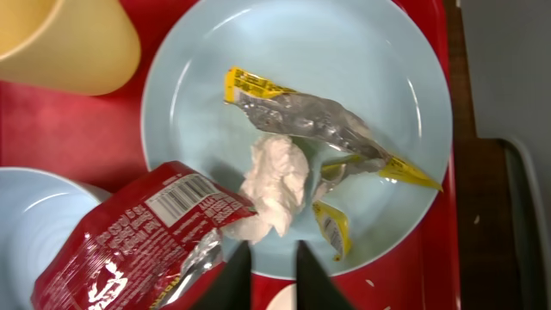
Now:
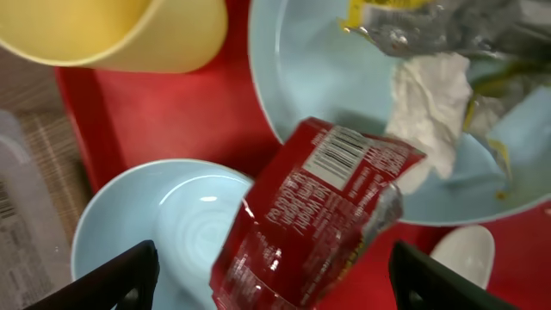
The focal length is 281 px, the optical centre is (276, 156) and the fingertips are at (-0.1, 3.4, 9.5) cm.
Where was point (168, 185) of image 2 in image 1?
[36, 195]
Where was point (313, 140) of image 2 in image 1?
[165, 181]
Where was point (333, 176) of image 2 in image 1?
[167, 214]
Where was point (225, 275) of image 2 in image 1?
[43, 290]
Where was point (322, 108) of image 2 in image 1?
[203, 155]
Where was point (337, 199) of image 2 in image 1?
[163, 234]
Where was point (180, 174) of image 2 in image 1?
[47, 186]
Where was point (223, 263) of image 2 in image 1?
[45, 278]
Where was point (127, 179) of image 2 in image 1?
out of view
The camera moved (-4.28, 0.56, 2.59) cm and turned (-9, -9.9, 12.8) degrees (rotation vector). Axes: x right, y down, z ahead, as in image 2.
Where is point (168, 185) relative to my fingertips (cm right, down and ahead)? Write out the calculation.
In image 1: (36, 195)
Lens distortion: small
With the camera's turn undone = (36, 195) rotated by (9, 9.9, -12.8) degrees = (121, 189)
Shift in x = 121 − 168 = -47 px
Pixels from centre = 121 − 276 = -155 px
Depth = (focal length × move right − pixels from centre × move ahead) / shift = (281 × (-4.28) − (-155) × 2.59) / (-47) = (-1202.68 − (-401.45)) / (-47) = -801.23 / (-47) = 17.0 cm
Right of the camera = (x − centre x) × depth / focal length = (168 − 276) × 17.0 / 281 = -6.5 cm
Down from the camera = (y − centre y) × depth / focal length = (185 − 156) × 17.0 / 281 = 1.8 cm
Offset = (right, down, depth) − fingertips = (-6.5, 1.8, 17.0) − (-0.1, 3.4, 9.5) = (-6.4, -1.6, 7.5) cm
Between the fingers? no
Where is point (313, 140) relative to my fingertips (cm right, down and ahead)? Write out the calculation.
In image 1: (165, 181)
Lens distortion: small
With the camera's turn undone = (165, 181) rotated by (9, 9.9, -12.8) degrees = (221, 154)
Shift in x = 221 − 313 = -92 px
Pixels from centre = 221 − 276 = -55 px
Depth = (focal length × move right − pixels from centre × move ahead) / shift = (281 × (-4.28) − (-55) × 2.59) / (-92) = (-1202.68 − (-142.45)) / (-92) = -1060.23 / (-92) = 11.5 cm
Right of the camera = (x − centre x) × depth / focal length = (313 − 276) × 11.5 / 281 = 1.5 cm
Down from the camera = (y − centre y) × depth / focal length = (140 − 156) × 11.5 / 281 = -0.7 cm
Offset = (right, down, depth) − fingertips = (1.5, -0.7, 11.5) − (-0.1, 3.4, 9.5) = (1.6, -4.1, 2.0) cm
Between the fingers? no
